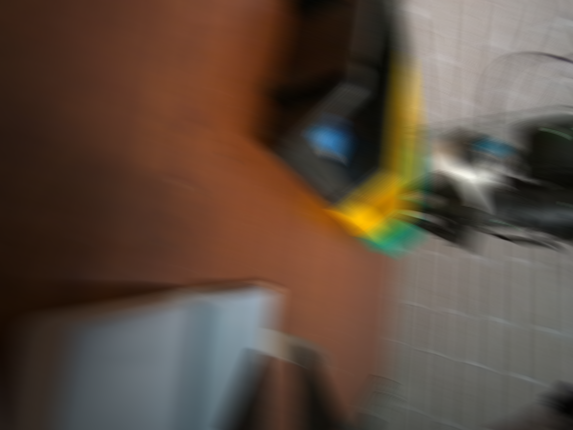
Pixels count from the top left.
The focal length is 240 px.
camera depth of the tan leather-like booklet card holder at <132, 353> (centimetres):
11.7
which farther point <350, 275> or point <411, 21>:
point <411, 21>
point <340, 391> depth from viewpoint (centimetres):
38.0
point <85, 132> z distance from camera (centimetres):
10.5
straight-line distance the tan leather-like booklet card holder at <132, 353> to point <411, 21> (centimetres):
67.8
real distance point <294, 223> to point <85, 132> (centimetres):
17.7
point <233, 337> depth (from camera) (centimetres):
16.8
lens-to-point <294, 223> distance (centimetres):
24.7
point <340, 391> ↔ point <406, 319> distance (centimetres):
48.0
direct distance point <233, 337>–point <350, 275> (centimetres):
27.1
